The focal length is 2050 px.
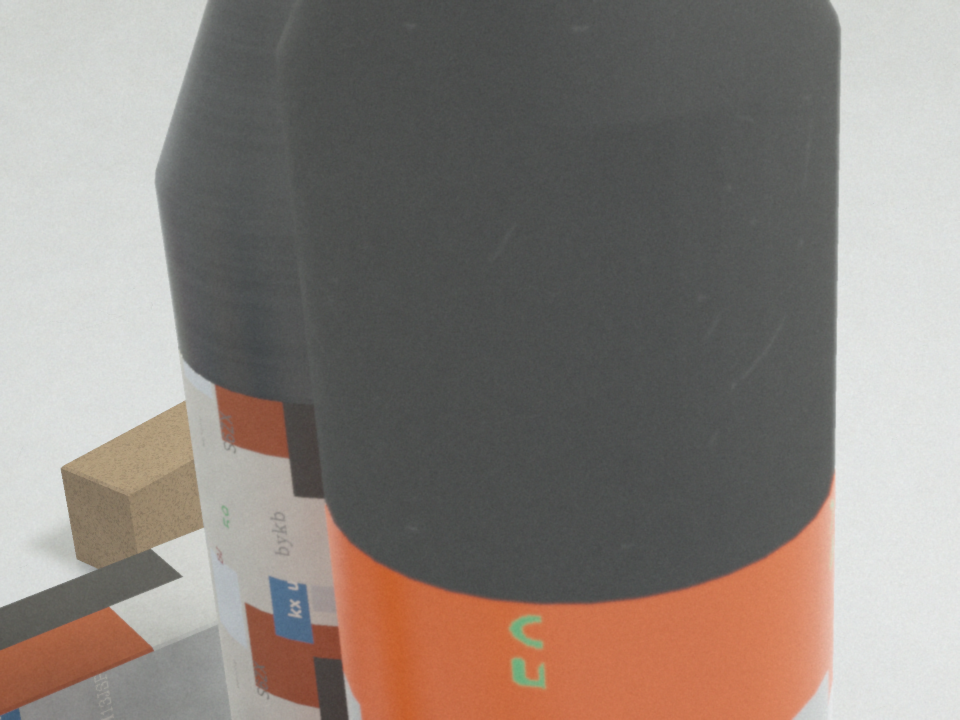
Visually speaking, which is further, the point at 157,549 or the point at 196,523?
the point at 196,523

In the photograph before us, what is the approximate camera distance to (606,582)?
313mm

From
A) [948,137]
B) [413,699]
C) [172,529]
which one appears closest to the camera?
[413,699]

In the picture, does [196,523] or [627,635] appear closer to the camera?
[627,635]

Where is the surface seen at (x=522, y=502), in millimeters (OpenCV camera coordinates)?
(6, 21, 308)

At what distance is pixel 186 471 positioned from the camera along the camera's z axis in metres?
0.620

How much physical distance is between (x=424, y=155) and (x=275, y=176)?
0.094 meters

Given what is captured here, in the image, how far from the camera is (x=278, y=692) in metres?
0.429

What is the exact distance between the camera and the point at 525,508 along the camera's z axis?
0.308 m

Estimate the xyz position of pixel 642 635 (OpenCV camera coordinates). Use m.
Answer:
(0.025, 0.043, 0.318)

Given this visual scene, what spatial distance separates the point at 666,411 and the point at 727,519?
0.93 inches

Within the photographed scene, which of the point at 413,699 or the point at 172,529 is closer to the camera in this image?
the point at 413,699

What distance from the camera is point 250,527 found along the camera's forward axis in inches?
16.25

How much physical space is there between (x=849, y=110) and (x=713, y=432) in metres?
0.674

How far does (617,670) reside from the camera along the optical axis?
12.62 inches

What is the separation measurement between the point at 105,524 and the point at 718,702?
1.068ft

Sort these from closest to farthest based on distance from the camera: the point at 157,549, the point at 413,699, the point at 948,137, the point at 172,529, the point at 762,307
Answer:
1. the point at 762,307
2. the point at 413,699
3. the point at 157,549
4. the point at 172,529
5. the point at 948,137

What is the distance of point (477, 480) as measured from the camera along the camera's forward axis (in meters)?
0.309

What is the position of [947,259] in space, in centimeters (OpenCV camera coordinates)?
(18.2, -3.9, 79.7)

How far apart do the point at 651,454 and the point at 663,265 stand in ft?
0.100

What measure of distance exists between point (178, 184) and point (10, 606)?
19.2 cm

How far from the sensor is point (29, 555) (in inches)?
25.24

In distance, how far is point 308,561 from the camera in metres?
0.409
